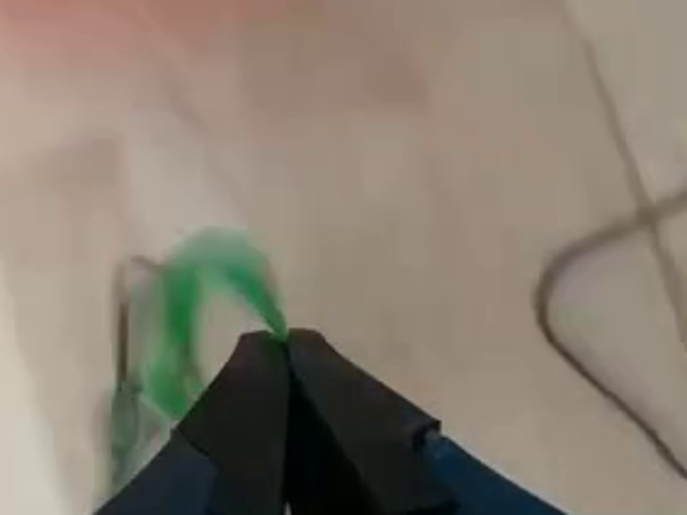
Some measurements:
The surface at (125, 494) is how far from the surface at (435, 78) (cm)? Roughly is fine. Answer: 20
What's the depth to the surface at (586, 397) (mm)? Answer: 239
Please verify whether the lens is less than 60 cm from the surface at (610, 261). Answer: yes
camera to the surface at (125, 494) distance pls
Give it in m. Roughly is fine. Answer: 0.06
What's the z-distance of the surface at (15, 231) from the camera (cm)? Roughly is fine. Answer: 23
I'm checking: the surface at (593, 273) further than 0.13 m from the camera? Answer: yes
